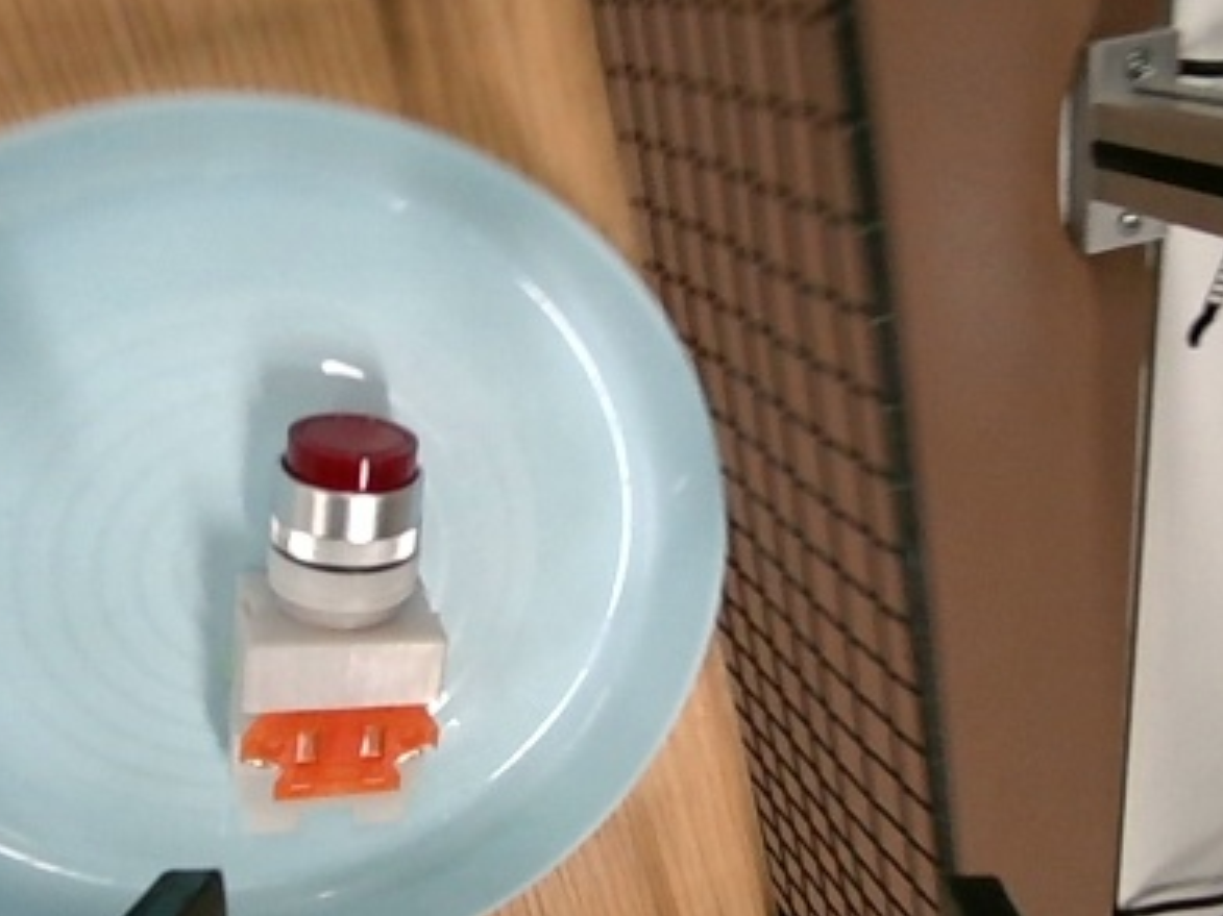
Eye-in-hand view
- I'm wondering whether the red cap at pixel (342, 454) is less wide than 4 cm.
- yes
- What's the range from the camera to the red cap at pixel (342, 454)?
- about 0.216 m
